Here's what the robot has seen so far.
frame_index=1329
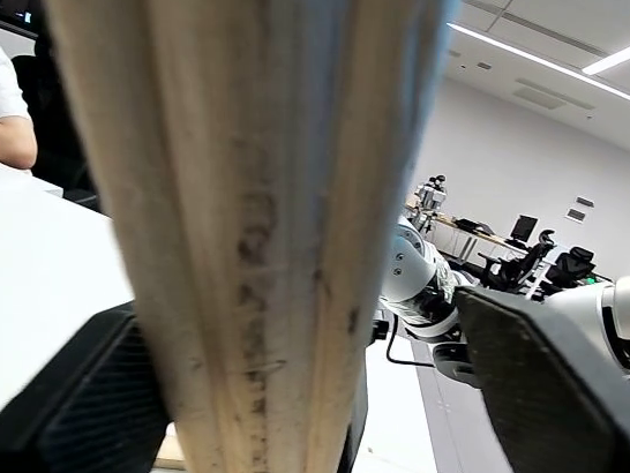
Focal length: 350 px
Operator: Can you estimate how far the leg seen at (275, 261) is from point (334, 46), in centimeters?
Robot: 2.6 cm
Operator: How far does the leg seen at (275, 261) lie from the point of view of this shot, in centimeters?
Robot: 4.8 cm
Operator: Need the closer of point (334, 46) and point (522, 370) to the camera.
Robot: point (334, 46)
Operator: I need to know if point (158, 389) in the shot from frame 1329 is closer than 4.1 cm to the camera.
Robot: no
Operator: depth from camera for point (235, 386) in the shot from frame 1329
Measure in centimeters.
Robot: 6.2 cm
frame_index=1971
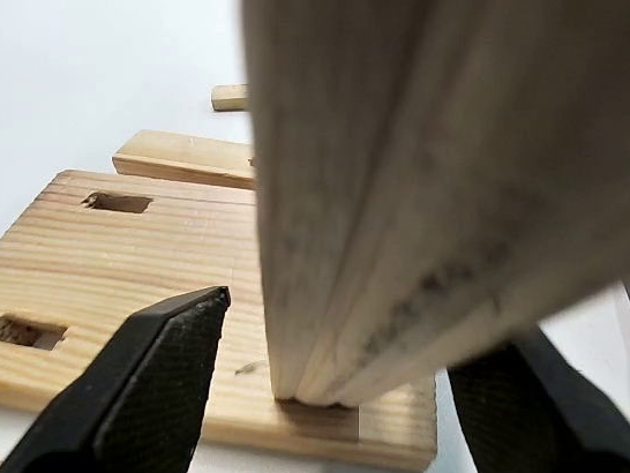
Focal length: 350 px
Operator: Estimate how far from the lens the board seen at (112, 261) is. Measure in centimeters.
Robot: 17.7 cm
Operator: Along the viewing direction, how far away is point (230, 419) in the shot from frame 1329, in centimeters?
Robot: 6.6 cm
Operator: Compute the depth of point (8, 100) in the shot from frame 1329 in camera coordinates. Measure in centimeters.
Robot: 81.4 cm
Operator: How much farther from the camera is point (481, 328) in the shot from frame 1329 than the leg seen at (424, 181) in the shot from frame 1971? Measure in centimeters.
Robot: 2.2 cm
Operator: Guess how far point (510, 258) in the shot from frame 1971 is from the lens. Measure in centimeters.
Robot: 5.3 cm
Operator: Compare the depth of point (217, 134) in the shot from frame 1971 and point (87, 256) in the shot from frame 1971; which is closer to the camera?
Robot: point (87, 256) in the shot from frame 1971
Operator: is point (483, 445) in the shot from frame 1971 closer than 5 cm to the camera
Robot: no
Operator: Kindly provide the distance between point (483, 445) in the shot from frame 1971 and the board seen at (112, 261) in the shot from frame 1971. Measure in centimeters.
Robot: 17.8 cm
